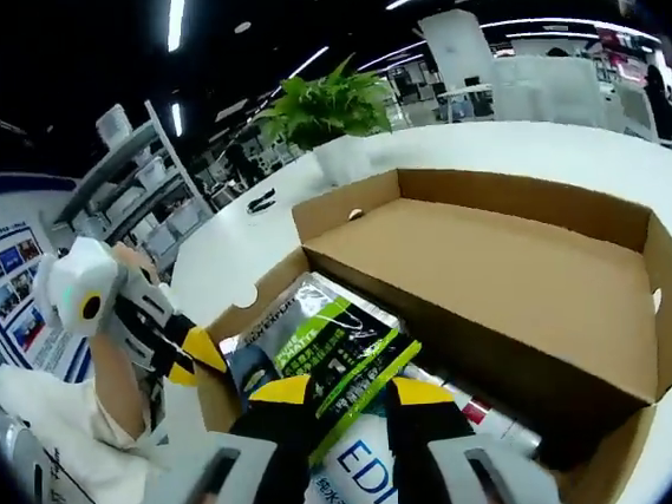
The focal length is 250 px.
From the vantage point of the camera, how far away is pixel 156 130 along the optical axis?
153.8 centimetres

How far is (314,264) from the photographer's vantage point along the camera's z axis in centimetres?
24.7

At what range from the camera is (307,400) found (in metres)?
0.08

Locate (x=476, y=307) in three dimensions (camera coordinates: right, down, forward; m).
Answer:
(0.070, 0.027, 0.108)

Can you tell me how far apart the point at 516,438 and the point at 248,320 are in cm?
24.1

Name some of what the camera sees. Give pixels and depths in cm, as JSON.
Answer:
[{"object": "potted plant", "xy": [328, 116], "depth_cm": 54.5}]

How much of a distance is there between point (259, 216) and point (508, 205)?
77.7 cm

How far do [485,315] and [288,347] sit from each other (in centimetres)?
13.8

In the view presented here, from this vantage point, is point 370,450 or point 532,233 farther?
point 532,233

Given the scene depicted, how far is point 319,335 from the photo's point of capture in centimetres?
17.2

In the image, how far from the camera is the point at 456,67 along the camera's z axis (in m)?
3.50

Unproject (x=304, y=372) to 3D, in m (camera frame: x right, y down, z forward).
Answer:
(-0.022, 0.081, 0.153)

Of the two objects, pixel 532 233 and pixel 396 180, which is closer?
pixel 532 233

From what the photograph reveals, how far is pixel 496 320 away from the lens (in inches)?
3.75

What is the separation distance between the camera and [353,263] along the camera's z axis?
0.607ft

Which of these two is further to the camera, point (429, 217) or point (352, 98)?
point (352, 98)

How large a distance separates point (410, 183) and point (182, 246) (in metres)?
1.46

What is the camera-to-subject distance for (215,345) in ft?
0.69
